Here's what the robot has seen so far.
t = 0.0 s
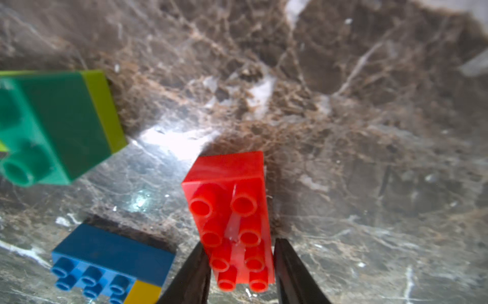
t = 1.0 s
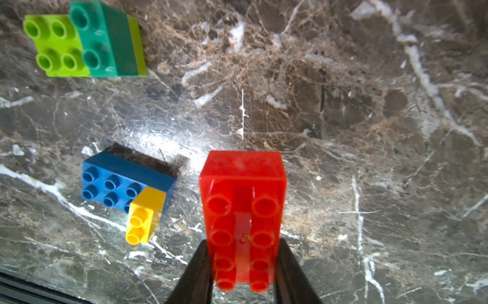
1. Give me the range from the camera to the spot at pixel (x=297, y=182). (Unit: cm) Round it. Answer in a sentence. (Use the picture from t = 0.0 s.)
The camera sees the spot at pixel (x=297, y=182) at a depth of 8cm.
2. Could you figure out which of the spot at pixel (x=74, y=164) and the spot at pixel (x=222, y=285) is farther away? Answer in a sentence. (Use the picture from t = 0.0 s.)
Between the spot at pixel (x=74, y=164) and the spot at pixel (x=222, y=285), the greater distance from the camera belongs to the spot at pixel (x=222, y=285).
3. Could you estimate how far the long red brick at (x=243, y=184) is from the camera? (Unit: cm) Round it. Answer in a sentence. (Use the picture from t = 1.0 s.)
Measured from the camera, the long red brick at (x=243, y=184) is 6cm away.
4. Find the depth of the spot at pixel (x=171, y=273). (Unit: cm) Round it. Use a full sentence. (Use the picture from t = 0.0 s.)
The distance between the camera and the spot at pixel (x=171, y=273) comes out to 13cm.
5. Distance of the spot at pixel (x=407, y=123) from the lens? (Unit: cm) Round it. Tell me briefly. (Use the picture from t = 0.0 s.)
The depth of the spot at pixel (x=407, y=123) is 7cm.
